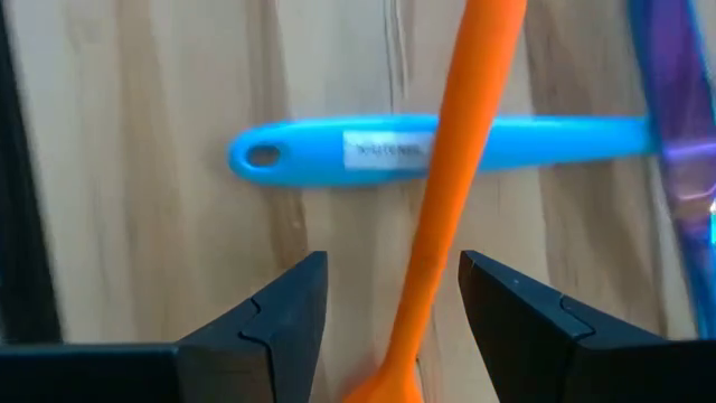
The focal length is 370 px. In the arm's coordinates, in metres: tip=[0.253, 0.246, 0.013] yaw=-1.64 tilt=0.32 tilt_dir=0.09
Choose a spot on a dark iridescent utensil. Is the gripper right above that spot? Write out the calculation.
Dark iridescent utensil: at (665, 28)
Spot straight below the gripper: (397, 248)
Offset right in the picture ≈ 0.081 m
Offset up in the picture ≈ 0.071 m
Picture right, in the arm's axes = (cos(yaw), sin(yaw)) = (cos(-1.64), sin(-1.64)) = (-0.069, -0.998)
Picture up, in the arm's axes = (-sin(yaw), cos(yaw)) = (0.998, -0.069)
Move = offset right × picture right + offset up × picture up = 0.081 × (-0.069, -0.998) + 0.071 × (0.998, -0.069) = (0.065, -0.086) m
New position = tip + move = (0.253, 0.246) + (0.065, -0.086) = (0.318, 0.160) m
Distance to move = √(0.065² + (-0.086)²) = 0.108 m
Lined up (within 0.02 m)? 0.108 ≥ 0.02, so no
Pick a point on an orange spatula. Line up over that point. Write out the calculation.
Orange spatula: at (488, 34)
Spot straight below the gripper: (397, 248)
Offset right in the picture ≈ 0.025 m
Offset up in the picture ≈ 0.066 m
Picture right, in the arm's axes = (cos(yaw), sin(yaw)) = (cos(-1.64), sin(-1.64)) = (-0.069, -0.998)
Picture up, in the arm's axes = (-sin(yaw), cos(yaw)) = (0.998, -0.069)
Move = offset right × picture right + offset up × picture up = 0.025 × (-0.069, -0.998) + 0.066 × (0.998, -0.069) = (0.064, -0.030) m
New position = tip + move = (0.253, 0.246) + (0.064, -0.030) = (0.317, 0.216) m
Distance to move = √(0.064² + (-0.030)²) = 0.071 m
Lined up to begin with (within 0.02 m)? 0.071 ≥ 0.02, so no
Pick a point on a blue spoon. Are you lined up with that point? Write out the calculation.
Blue spoon: at (359, 150)
Spot straight below the gripper: (397, 248)
Offset right in the picture ≈ -0.013 m
Offset up in the picture ≈ 0.034 m
Picture right, in the arm's axes = (cos(yaw), sin(yaw)) = (cos(-1.64), sin(-1.64)) = (-0.069, -0.998)
Picture up, in the arm's axes = (-sin(yaw), cos(yaw)) = (0.998, -0.069)
Move = offset right × picture right + offset up × picture up = -0.013 × (-0.069, -0.998) + 0.034 × (0.998, -0.069) = (0.035, 0.011) m
New position = tip + move = (0.253, 0.246) + (0.035, 0.011) = (0.288, 0.257) m
Distance to move = √(0.035² + 0.011²) = 0.037 m
Lined up (within 0.02 m)? 0.037 ≥ 0.02, so no
